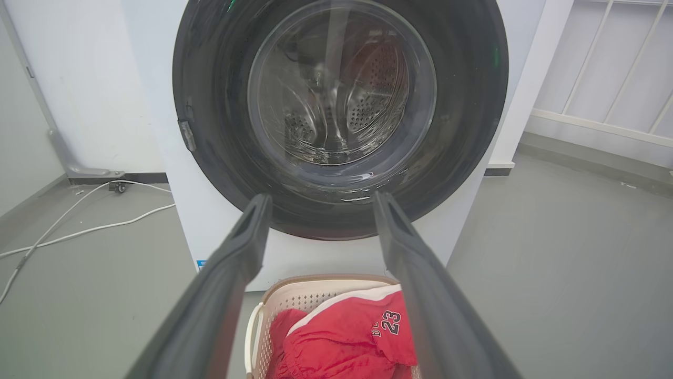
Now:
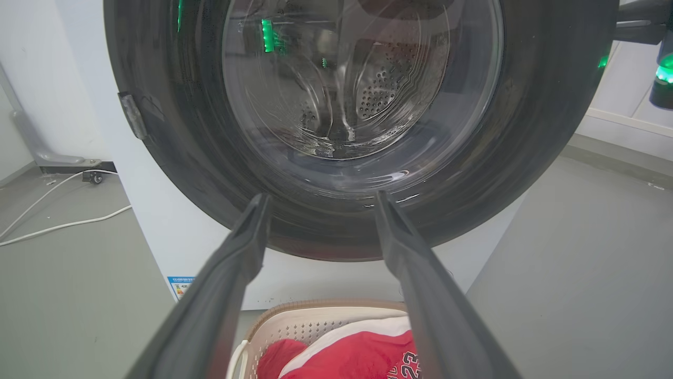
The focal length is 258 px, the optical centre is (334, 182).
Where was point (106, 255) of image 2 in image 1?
[136, 251]
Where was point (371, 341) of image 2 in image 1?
[358, 304]
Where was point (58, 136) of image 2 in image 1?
[88, 151]
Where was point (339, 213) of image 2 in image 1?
[331, 203]
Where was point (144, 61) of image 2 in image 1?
[198, 99]
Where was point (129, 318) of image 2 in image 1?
[160, 300]
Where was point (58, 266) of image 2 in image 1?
[94, 262]
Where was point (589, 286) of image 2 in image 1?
[555, 271]
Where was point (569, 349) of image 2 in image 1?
[533, 321]
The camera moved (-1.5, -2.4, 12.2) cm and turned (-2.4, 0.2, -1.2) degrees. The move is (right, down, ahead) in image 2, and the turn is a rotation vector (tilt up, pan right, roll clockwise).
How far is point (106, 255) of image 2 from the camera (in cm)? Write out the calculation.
Match in image 1: (136, 251)
Lens distortion: too large to triangulate
Depth by eye ~ 64.7 cm
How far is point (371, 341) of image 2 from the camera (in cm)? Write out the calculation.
Match in image 1: (358, 304)
Lens distortion: small
With the camera's turn undone = (358, 304) rotated by (2.4, -0.2, 1.2) degrees = (354, 291)
Parallax in y = 291 - 341 = -50 px
Pixels from centre = 291 - 182 = 109 px
Depth = (focal length * move down - pixels from centre * move ahead) / parallax = (258 * (-2.4) - 109 * 12.2) / (-50) = (-619.2 - 1329.8) / (-50) = -1949 / (-50) = 39.0 cm
